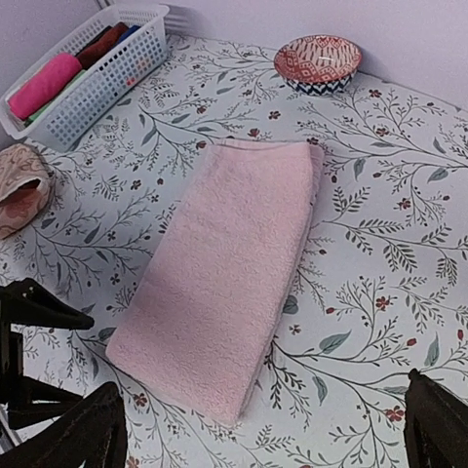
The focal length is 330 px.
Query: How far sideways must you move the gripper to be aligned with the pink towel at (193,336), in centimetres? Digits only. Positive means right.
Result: -6.9
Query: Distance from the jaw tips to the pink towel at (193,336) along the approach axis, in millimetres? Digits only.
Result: 184
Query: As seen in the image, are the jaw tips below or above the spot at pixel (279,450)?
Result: above
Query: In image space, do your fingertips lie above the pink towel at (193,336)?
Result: no
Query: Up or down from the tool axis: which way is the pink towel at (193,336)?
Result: down
